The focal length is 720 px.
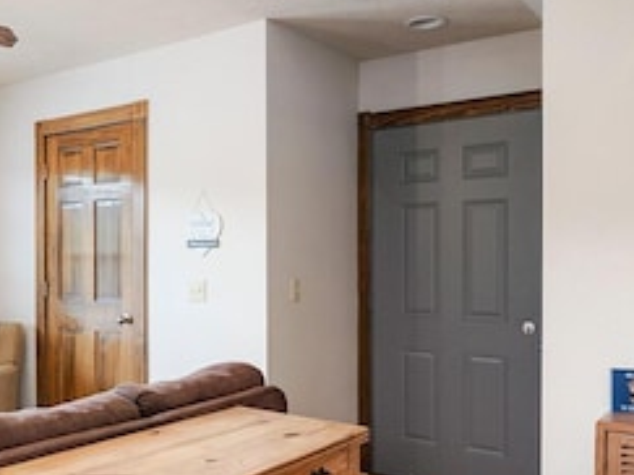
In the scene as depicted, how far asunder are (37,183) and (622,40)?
10.5 feet

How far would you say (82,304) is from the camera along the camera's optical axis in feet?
13.5

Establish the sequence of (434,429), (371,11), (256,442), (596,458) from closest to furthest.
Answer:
1. (256,442)
2. (596,458)
3. (371,11)
4. (434,429)

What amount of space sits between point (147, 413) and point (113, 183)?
221cm

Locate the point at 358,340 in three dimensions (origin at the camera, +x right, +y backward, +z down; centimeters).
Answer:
(21, -427, 60)

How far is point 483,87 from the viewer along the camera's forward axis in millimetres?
4036

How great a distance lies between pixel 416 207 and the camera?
422 cm

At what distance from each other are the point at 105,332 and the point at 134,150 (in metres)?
1.06

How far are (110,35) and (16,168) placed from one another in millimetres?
1362

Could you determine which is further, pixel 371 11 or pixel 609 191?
pixel 371 11

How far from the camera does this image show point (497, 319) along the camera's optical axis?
4013mm

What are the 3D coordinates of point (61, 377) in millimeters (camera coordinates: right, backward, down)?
(-1572, -4158, 855)

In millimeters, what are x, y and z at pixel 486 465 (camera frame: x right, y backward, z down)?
(856, -4014, 1218)

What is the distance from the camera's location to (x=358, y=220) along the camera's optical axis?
431 centimetres

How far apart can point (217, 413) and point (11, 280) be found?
9.19ft

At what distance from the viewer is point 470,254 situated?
13.4ft

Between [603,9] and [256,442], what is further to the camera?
[603,9]

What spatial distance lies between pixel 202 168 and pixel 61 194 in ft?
3.68

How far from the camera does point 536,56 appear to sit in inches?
155

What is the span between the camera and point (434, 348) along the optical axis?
13.7 ft

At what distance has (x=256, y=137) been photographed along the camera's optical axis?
11.6 ft

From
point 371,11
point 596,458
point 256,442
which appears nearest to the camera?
point 256,442
